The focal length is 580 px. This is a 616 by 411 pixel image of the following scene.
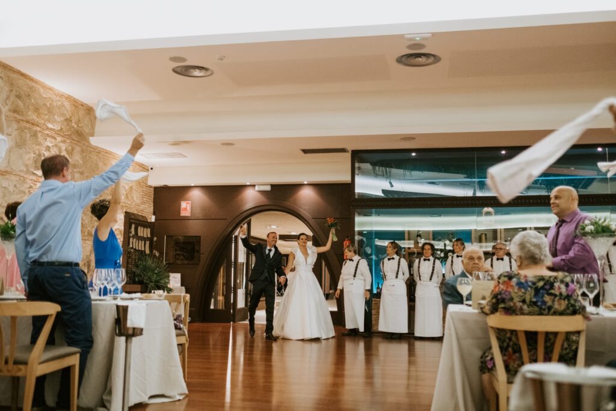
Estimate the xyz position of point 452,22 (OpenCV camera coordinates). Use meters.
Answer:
(1.56, -1.97, 6.29)

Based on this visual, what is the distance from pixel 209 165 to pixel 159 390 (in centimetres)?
819

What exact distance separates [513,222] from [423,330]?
7.73 ft

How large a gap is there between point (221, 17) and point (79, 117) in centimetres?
326

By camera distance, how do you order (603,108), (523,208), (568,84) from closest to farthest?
(603,108) < (568,84) < (523,208)

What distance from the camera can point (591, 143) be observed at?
9.46 metres

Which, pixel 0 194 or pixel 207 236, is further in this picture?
pixel 207 236

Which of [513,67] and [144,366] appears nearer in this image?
[144,366]

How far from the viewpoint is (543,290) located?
3061 millimetres

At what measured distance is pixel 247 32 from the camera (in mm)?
6637

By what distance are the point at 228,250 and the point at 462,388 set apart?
9.64 m

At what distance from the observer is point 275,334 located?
9289 millimetres

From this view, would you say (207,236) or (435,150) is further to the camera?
(207,236)

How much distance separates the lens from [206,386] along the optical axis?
510 centimetres

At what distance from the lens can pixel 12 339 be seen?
3.43 m

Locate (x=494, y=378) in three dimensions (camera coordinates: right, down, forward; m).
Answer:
(1.04, 0.96, 3.24)

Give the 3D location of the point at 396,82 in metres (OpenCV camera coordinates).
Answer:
(1.24, -1.72, 8.16)

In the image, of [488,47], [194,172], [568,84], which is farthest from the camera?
[194,172]

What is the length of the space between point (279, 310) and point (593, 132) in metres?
5.55

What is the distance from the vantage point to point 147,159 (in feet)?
36.9

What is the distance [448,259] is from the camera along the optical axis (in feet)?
32.2

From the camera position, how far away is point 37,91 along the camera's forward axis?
7965 mm

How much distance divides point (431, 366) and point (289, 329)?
10.1 feet
